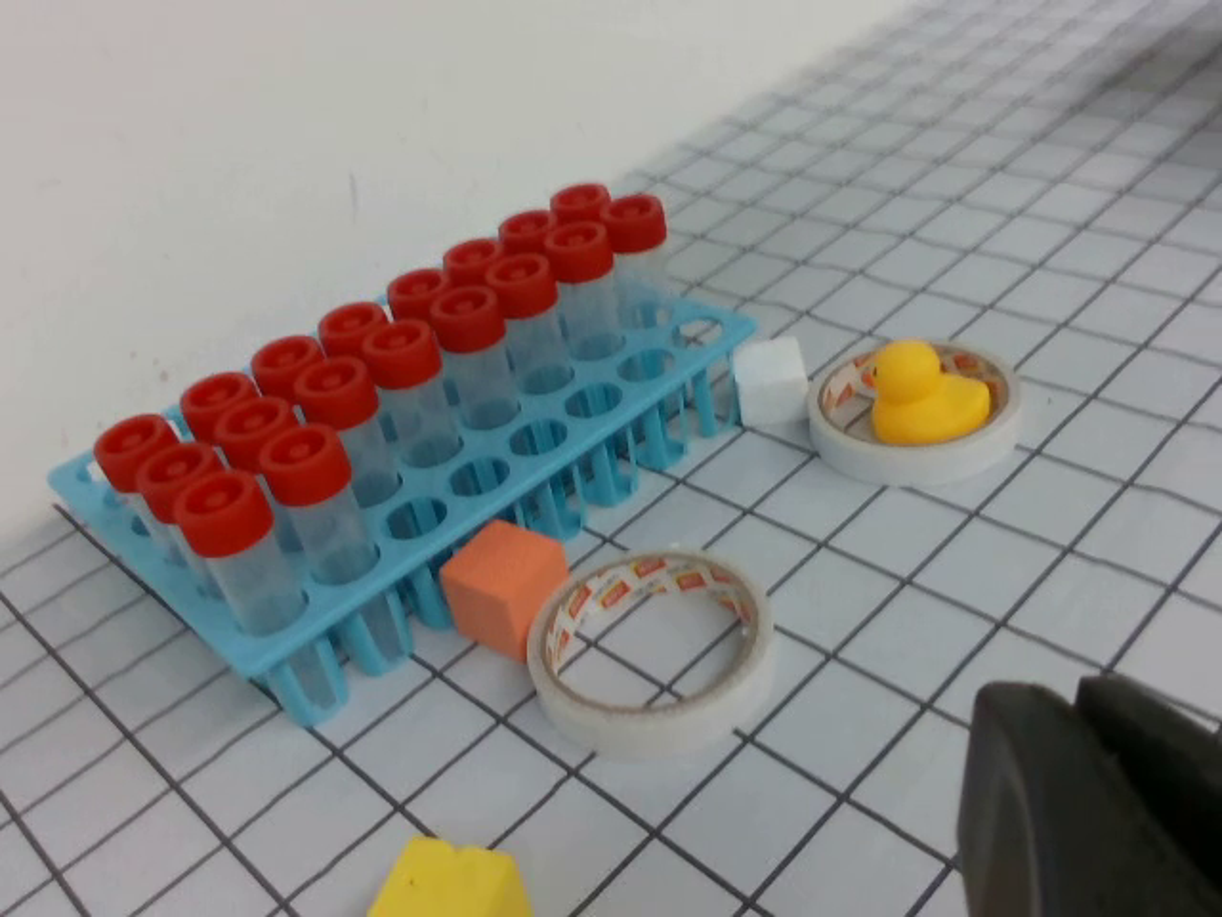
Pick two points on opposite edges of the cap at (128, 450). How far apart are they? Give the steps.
Physical size ≈ 3.1 cm
Endpoints: (105, 476), (160, 414)
Apparent size = √((160 − 105)² + (476 − 414)²) = 83 px
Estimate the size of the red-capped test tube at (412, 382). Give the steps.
Physical size ≈ 5.9 cm
Endpoints: (391, 325), (442, 461)
Apparent size = √((442 − 391)² + (461 − 325)²) = 145 px
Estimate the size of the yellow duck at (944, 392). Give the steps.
Physical size ≈ 4.7 cm
Endpoints: (877, 392), (988, 392)
Apparent size = 988 − 877 = 111 px
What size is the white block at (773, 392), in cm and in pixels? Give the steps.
Physical size ≈ 4.1 cm
Endpoints: (765, 340), (778, 423)
Apparent size = √((778 − 765)² + (423 − 340)²) = 84 px
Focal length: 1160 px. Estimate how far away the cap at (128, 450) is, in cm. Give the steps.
Distance from the camera = focal length × physical size ÷ apparent size = 1160 × 3.1 ÷ 83 = 43.3 cm
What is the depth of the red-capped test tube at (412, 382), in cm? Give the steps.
Distance from the camera = focal length × physical size ÷ apparent size = 1160 × 5.9 ÷ 145 = 47.2 cm
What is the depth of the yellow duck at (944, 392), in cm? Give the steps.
Distance from the camera = focal length × physical size ÷ apparent size = 1160 × 4.7 ÷ 111 = 49.1 cm
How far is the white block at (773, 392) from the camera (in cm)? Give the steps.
Distance from the camera = focal length × physical size ÷ apparent size = 1160 × 4.1 ÷ 84 = 56.6 cm
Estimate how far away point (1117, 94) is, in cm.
79.8
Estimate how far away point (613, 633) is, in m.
0.458
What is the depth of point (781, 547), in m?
0.481
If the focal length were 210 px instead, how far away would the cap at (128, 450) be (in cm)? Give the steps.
Distance from the camera = focal length × physical size ÷ apparent size = 210 × 3.1 ÷ 83 = 7.8 cm
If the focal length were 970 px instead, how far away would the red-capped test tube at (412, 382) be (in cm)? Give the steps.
Distance from the camera = focal length × physical size ÷ apparent size = 970 × 5.9 ÷ 145 = 39.5 cm
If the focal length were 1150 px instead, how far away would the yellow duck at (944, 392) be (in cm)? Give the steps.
Distance from the camera = focal length × physical size ÷ apparent size = 1150 × 4.7 ÷ 111 = 48.7 cm
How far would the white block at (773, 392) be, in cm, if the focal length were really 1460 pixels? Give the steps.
Distance from the camera = focal length × physical size ÷ apparent size = 1460 × 4.1 ÷ 84 = 71.3 cm
